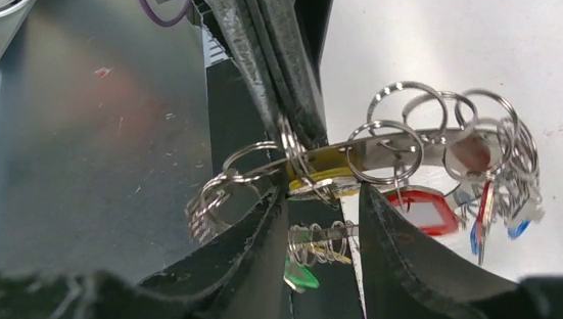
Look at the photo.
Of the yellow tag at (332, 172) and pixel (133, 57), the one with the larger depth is pixel (133, 57).
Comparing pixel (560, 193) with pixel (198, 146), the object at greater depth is pixel (198, 146).
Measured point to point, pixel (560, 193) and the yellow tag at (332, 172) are 29.0 centimetres apart.
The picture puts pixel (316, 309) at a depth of 38.1 centimetres.
